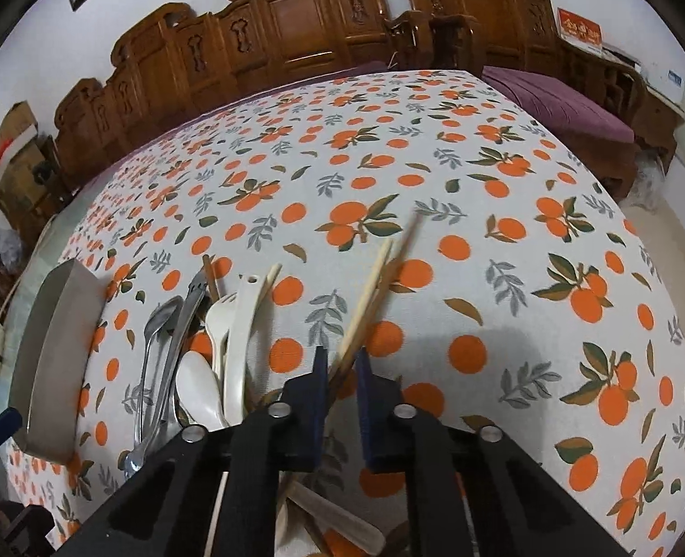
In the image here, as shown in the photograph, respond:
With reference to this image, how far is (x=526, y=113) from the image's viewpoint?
0.903 feet

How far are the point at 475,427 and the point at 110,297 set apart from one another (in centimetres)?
32.8

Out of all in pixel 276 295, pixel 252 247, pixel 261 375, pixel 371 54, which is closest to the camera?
pixel 261 375

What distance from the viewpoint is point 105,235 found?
30.3cm

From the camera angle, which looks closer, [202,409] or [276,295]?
[202,409]

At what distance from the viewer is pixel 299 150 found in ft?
0.925

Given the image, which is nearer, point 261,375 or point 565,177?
point 261,375

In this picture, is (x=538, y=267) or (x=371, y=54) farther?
(x=371, y=54)

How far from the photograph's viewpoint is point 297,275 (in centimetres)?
17.9

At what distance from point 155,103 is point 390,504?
1.571 meters

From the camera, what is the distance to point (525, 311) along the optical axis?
0.438 feet

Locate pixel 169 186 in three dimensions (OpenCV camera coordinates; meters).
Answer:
(-0.241, -0.131, 0.321)

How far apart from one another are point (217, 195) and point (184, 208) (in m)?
0.045

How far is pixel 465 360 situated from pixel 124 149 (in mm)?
1741

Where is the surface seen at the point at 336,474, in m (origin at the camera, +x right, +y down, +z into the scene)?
(-0.003, 0.091, 0.107)

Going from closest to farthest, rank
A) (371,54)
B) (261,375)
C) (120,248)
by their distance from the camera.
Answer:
(261,375) < (120,248) < (371,54)

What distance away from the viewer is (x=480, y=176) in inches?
8.07

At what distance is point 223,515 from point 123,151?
1739 mm

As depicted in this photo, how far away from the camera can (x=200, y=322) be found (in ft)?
0.567

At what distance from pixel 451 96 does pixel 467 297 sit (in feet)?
1.118

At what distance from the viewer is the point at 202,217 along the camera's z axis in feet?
0.810

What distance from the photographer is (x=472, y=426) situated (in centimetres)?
10.7

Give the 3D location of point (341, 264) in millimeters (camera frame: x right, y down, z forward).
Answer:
(-1, -9, 177)
